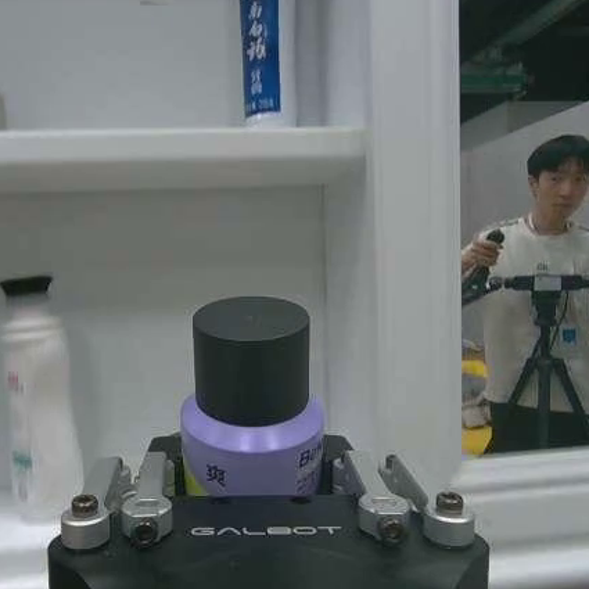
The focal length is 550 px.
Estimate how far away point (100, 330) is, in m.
0.382
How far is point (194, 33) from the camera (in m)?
0.367
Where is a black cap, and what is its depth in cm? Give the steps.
Position in the image: (21, 287)
Endpoints: (4, 289), (50, 283)
Size in pixels = √((50 - 4)² + (289 - 283)²) = 46 px
Actual size ≈ 2.6 cm
Depth = focal length × actual size / size in pixels = 550 × 2.6 / 46 = 31.1 cm
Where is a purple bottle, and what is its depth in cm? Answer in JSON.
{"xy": [252, 419], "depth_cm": 16.0}
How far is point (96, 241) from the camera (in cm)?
37.7
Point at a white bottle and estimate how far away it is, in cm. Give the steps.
Position in the image: (46, 455)
Endpoints: (34, 276), (50, 519)
Size in pixels = √((50 - 34)² + (519 - 276)²) = 244 px
Actual size ≈ 14.4 cm
Depth = focal length × actual size / size in pixels = 550 × 14.4 / 244 = 32.5 cm
